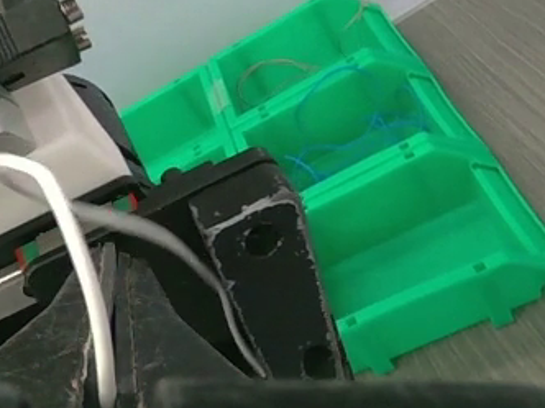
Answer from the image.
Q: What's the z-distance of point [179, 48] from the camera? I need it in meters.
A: 0.797 meters
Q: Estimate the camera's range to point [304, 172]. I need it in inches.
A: 27.5 inches
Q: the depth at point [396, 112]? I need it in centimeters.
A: 69.2 centimeters
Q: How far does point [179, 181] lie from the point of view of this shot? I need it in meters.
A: 0.166 meters
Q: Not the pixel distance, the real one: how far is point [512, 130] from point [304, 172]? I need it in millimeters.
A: 181 millimeters
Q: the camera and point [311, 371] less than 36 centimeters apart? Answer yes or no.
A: yes
